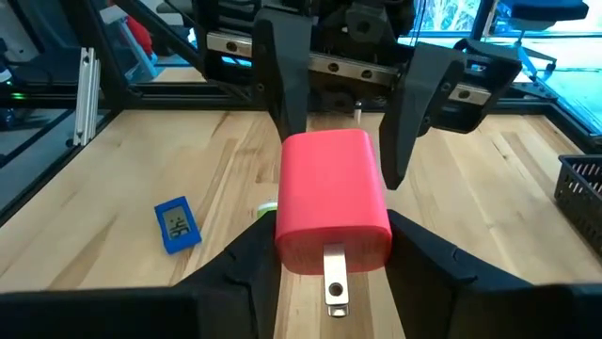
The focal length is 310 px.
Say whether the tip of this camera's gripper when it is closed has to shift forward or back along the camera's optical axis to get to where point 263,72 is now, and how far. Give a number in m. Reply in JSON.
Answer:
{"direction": "forward", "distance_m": 0.047}

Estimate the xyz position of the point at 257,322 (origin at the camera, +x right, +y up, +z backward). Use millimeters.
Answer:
(-11, -34, -67)

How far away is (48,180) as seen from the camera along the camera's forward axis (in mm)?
392

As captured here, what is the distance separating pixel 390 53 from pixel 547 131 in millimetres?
431

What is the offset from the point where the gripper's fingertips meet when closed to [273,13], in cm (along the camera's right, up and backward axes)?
(-2.7, 9.4, -3.8)

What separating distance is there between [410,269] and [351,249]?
1.7 centimetres

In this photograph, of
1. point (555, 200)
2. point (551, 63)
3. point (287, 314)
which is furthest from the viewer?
point (551, 63)

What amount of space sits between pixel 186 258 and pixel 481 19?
2504 mm

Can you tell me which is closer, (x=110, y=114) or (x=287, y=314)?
(x=287, y=314)

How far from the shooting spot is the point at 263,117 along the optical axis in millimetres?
505

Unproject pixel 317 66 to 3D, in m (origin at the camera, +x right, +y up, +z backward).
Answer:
(0.006, 0.059, -0.175)

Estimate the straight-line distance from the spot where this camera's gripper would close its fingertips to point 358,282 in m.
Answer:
0.193

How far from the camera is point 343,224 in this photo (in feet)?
0.234

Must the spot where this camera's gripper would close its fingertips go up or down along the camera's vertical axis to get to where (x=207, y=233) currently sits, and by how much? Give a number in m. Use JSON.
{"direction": "down", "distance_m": 0.049}

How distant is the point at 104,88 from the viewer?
50.4cm

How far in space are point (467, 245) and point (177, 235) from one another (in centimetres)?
29.3

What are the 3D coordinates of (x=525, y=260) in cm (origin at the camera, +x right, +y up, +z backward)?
(21.2, -8.8, -29.3)

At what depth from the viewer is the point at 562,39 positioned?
2931mm

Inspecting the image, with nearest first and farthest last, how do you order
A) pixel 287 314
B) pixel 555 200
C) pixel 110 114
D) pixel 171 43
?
pixel 287 314
pixel 555 200
pixel 171 43
pixel 110 114

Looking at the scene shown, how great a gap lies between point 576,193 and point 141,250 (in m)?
0.454

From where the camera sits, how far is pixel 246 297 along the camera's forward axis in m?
0.059

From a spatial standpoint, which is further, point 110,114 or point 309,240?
point 110,114

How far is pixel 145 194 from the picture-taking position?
14.55 inches

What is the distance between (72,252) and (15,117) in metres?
0.393

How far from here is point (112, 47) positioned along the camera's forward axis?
18.77 inches

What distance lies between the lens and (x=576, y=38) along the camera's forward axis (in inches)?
114.67

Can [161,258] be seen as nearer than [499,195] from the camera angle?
Yes
